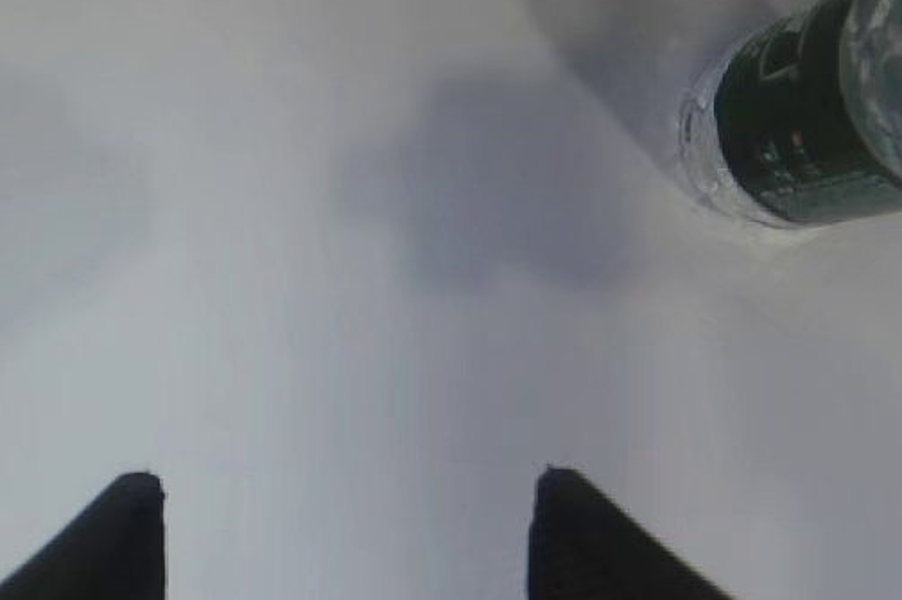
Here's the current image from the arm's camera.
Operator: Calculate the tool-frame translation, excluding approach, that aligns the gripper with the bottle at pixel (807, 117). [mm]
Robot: right by 108 mm / up by 39 mm
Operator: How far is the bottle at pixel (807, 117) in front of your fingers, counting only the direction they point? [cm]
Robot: 10.8 cm
